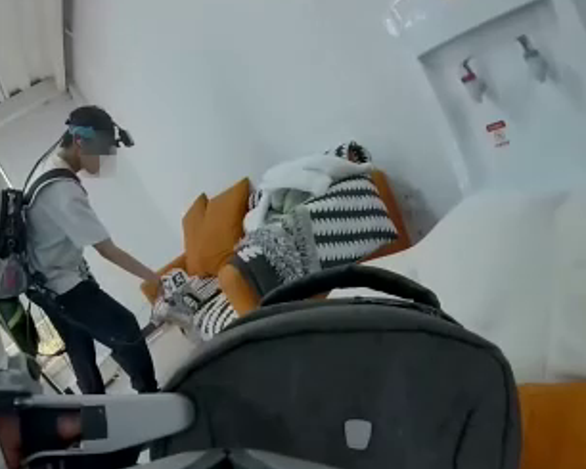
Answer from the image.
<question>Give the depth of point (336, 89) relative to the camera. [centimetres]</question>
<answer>96.1 centimetres</answer>
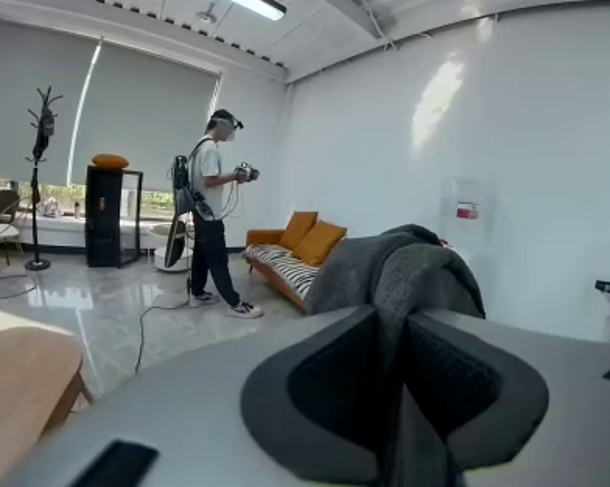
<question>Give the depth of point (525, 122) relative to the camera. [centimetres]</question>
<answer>91.6 centimetres</answer>
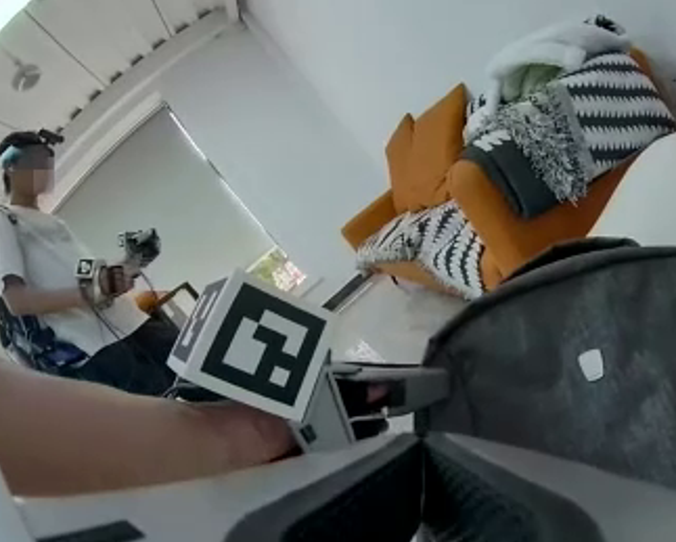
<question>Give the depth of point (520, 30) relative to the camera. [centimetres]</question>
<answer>72.8 centimetres</answer>
